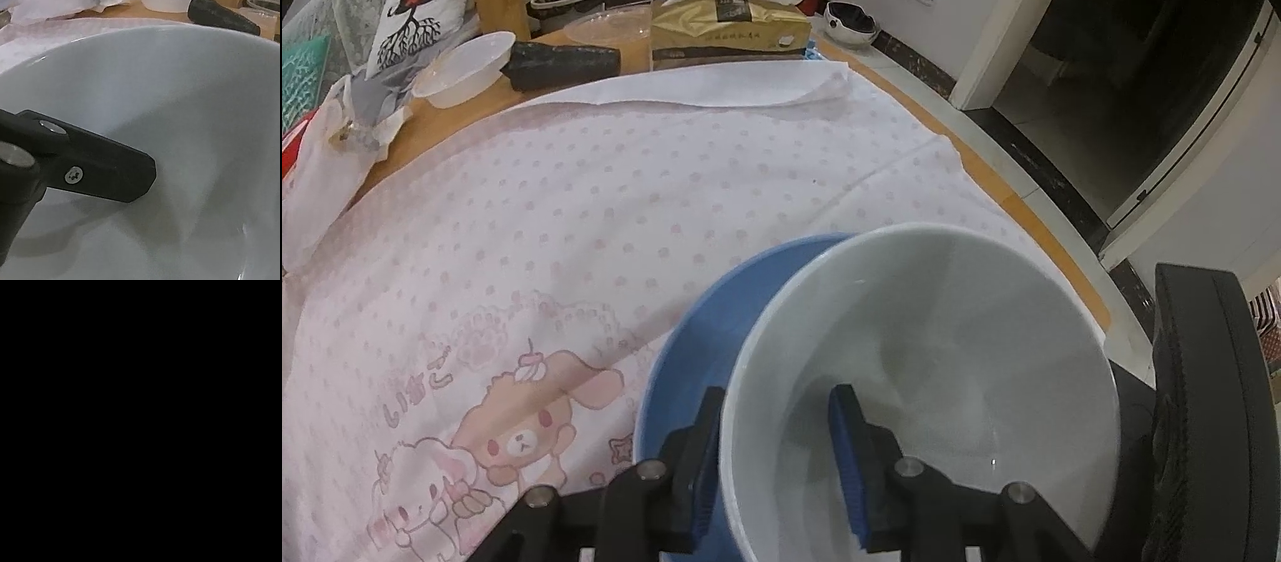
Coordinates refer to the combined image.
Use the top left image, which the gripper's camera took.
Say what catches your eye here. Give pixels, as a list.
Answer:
- white bowl [178, 255]

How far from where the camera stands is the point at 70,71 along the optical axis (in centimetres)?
9.7

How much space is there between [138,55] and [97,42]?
16 mm

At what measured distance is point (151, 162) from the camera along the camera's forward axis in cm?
9.9

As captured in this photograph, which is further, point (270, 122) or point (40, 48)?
point (40, 48)

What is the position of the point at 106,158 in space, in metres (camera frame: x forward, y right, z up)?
(0.082, -0.010, -0.005)

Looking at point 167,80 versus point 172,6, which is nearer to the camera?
point 167,80

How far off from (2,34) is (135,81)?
0.470 meters

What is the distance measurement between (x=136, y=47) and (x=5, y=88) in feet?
0.156

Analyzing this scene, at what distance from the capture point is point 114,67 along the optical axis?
100mm

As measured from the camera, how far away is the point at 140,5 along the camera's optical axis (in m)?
0.528

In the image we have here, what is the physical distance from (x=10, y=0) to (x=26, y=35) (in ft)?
0.291

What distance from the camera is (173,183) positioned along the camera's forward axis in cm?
10.5

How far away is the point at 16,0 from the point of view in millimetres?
434

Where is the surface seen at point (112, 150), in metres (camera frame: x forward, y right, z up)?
(0.085, -0.008, -0.003)

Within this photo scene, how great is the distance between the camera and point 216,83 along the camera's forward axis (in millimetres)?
94

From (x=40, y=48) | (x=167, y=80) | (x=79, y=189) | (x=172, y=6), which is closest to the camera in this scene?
(x=79, y=189)

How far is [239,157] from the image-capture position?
9.5cm
